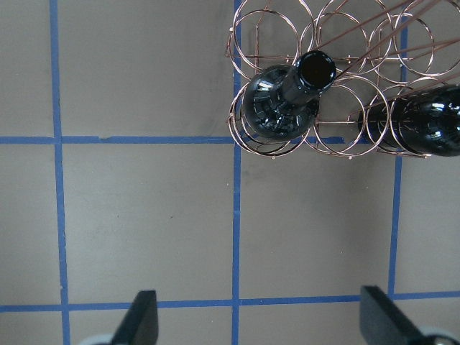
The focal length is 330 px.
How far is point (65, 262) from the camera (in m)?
0.465
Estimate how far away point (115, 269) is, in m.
0.471
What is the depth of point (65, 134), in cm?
44.7
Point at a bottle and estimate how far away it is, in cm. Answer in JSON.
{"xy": [282, 96], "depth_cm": 26.8}
